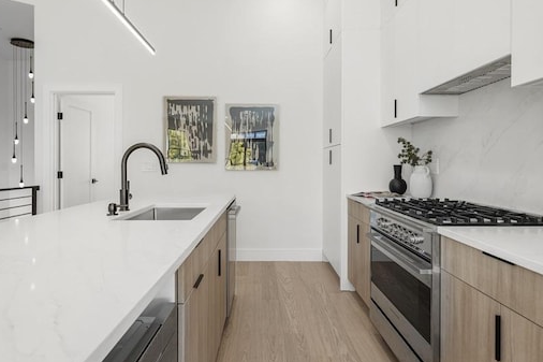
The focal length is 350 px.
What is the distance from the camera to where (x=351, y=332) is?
2479 mm

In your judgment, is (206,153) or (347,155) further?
(206,153)

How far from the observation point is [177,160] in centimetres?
413

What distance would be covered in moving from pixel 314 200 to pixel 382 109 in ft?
4.67

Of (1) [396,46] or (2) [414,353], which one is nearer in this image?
(2) [414,353]

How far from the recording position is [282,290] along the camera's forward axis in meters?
3.26

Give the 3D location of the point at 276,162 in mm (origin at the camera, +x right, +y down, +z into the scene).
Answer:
(55, -221, 4175)

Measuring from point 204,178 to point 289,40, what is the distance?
1.94 metres

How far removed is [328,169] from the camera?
3.84 meters

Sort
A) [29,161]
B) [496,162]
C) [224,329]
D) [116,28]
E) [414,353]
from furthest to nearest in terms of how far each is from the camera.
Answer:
[29,161]
[116,28]
[224,329]
[496,162]
[414,353]

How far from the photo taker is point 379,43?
10.6ft

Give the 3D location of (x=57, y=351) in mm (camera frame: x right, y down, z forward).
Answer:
(-302, 240, 496)

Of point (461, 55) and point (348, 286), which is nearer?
point (461, 55)

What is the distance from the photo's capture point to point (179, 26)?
4.09m

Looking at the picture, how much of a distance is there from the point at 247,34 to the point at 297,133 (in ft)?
4.34

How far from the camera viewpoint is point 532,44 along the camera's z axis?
1.39m

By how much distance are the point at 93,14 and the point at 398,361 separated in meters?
4.58

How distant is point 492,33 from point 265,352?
2122 mm

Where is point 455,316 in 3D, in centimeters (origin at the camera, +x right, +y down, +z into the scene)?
(74, 54, 147)

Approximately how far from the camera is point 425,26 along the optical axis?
231 cm

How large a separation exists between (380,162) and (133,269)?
278cm

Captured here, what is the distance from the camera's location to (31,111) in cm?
595

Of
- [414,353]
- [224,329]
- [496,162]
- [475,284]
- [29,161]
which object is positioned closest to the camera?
[475,284]
